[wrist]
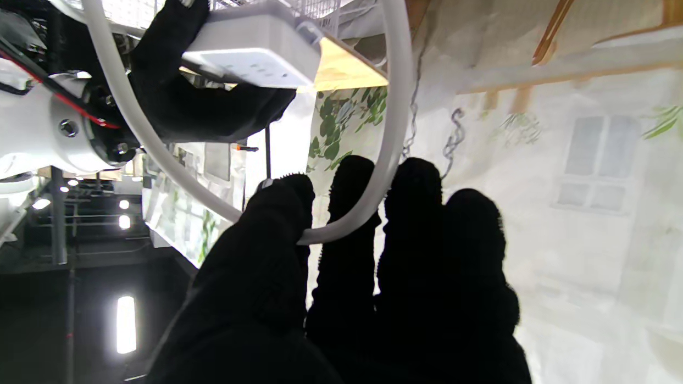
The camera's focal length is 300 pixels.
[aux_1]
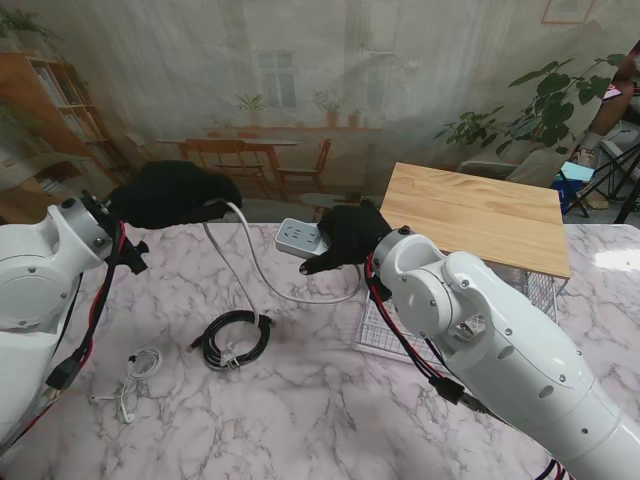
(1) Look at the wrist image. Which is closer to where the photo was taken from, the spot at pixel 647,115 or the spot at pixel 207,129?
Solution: spot at pixel 207,129
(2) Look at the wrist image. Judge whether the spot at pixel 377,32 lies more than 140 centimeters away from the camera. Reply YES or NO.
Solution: NO
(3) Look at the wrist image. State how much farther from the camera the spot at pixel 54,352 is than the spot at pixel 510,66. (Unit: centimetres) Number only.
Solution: 260.0
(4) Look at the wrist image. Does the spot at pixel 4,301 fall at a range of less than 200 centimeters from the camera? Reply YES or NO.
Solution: NO
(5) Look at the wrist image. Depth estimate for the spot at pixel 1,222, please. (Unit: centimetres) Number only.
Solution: 439.6
